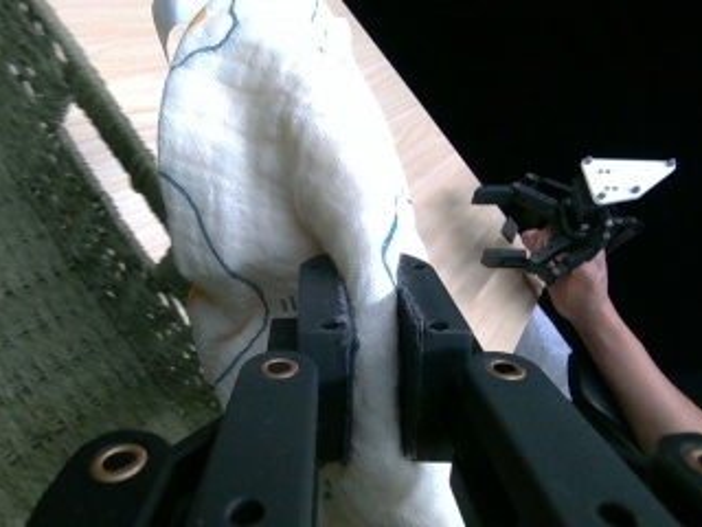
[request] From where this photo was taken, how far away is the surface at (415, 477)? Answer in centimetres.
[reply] 8.6
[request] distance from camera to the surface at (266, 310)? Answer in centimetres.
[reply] 12.9
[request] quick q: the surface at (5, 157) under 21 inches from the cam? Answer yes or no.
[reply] Yes
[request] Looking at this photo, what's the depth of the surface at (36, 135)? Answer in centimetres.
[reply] 23.0
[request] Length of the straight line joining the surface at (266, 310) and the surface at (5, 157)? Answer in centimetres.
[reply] 23.2
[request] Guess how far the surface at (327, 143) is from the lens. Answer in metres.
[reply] 0.097
